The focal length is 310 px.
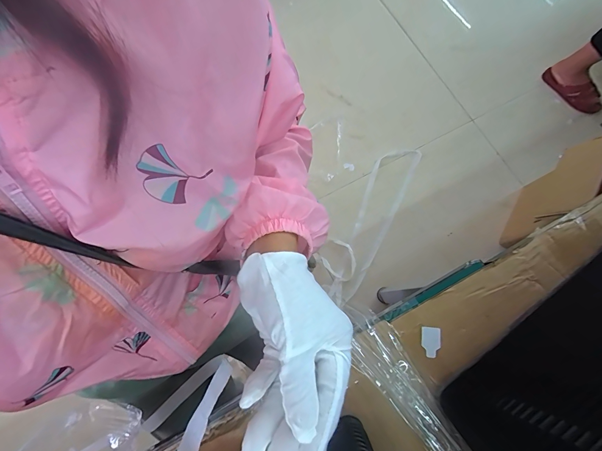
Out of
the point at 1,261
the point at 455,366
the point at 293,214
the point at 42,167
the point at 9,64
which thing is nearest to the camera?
the point at 9,64

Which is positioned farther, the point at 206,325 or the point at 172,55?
the point at 206,325

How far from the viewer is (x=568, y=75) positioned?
1194 mm

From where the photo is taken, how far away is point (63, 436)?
0.438 m

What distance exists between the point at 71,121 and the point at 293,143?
199 millimetres

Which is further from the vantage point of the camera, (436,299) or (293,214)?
(436,299)

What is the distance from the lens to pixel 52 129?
0.139m

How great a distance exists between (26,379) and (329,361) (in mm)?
191

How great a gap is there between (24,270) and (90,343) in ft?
0.304

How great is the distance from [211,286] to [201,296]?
1.6 centimetres

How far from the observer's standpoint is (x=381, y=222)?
1.132 metres

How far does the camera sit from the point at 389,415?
0.909ft

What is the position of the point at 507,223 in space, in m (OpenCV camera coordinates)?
(0.805, -0.009, 1.192)

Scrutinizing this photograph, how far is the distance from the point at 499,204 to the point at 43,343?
1418 millimetres

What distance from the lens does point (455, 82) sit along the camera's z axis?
1249mm

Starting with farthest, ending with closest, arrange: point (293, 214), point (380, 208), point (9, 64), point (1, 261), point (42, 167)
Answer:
point (380, 208) → point (293, 214) → point (1, 261) → point (42, 167) → point (9, 64)

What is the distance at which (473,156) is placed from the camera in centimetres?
127.6

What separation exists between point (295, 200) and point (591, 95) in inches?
62.73

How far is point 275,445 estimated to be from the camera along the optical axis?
0.190 m

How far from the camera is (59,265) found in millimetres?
201

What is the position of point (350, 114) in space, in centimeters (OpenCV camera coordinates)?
(20.0, -45.0, 123.9)

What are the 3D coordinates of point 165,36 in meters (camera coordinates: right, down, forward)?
(-0.065, -0.091, 0.147)

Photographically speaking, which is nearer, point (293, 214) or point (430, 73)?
point (293, 214)
